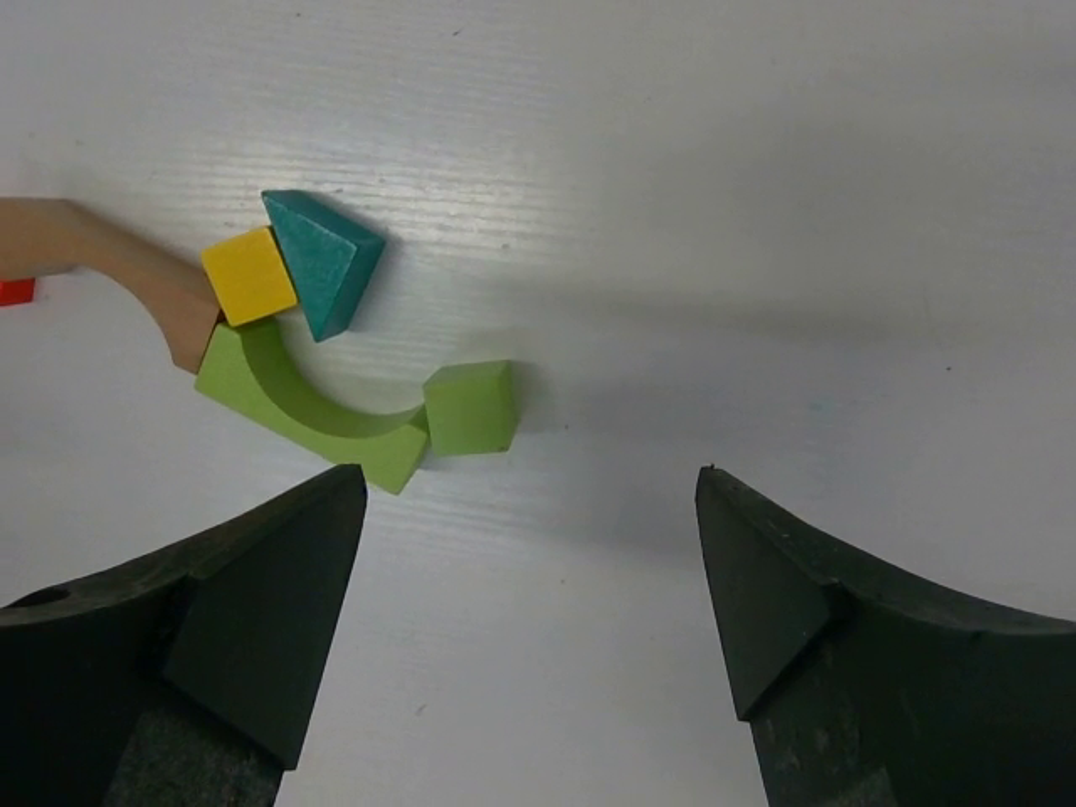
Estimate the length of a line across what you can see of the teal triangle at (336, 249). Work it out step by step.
Physical size ≈ 2.9 cm
Edges: (288, 268), (376, 235)
Size in the image = √((376 − 288)² + (268 − 235)²) = 94 px
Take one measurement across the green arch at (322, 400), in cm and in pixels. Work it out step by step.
Physical size ≈ 7.5 cm
Edges: (210, 341), (423, 454)
Size in the image = √((423 − 210)² + (454 − 341)²) = 241 px
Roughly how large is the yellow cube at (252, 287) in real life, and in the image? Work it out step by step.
Physical size ≈ 2.5 cm
Edges: (233, 237), (264, 317)
Size in the image = √((264 − 233)² + (317 − 237)²) = 86 px
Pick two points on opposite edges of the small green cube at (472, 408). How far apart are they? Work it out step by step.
Physical size ≈ 2.7 cm
Edges: (428, 414), (515, 403)
Size in the image = √((515 − 428)² + (414 − 403)²) = 88 px
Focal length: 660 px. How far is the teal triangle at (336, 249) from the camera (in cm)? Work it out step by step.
Distance from the camera = focal length × physical size ÷ size in the image = 660 × 2.9 ÷ 94 = 20.4 cm
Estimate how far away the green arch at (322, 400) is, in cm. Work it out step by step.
Distance from the camera = focal length × physical size ÷ size in the image = 660 × 7.5 ÷ 241 = 20.5 cm
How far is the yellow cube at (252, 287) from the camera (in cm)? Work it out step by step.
Distance from the camera = focal length × physical size ÷ size in the image = 660 × 2.5 ÷ 86 = 19.2 cm
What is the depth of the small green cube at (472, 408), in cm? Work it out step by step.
Distance from the camera = focal length × physical size ÷ size in the image = 660 × 2.7 ÷ 88 = 20.3 cm
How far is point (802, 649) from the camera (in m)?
0.087
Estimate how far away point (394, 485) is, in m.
0.214
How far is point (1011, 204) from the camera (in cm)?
19.9
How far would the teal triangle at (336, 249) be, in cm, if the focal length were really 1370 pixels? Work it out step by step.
Distance from the camera = focal length × physical size ÷ size in the image = 1370 × 2.9 ÷ 94 = 42.3 cm
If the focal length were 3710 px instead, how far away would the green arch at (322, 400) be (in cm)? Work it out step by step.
Distance from the camera = focal length × physical size ÷ size in the image = 3710 × 7.5 ÷ 241 = 115.5 cm
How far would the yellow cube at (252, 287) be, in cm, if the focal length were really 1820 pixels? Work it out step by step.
Distance from the camera = focal length × physical size ÷ size in the image = 1820 × 2.5 ÷ 86 = 52.9 cm
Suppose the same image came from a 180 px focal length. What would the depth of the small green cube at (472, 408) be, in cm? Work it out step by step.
Distance from the camera = focal length × physical size ÷ size in the image = 180 × 2.7 ÷ 88 = 5.5 cm
